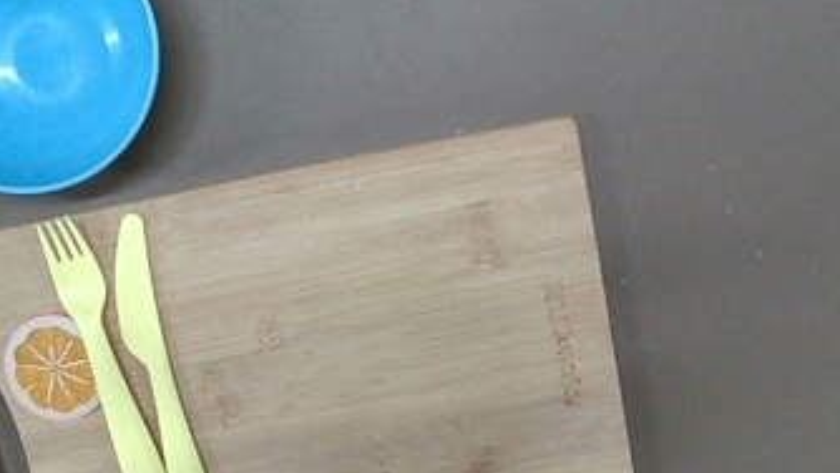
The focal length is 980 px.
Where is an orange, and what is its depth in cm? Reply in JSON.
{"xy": [44, 356], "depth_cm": 51.7}
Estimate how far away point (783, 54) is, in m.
0.51
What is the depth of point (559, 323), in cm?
51.8
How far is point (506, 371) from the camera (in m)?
0.52
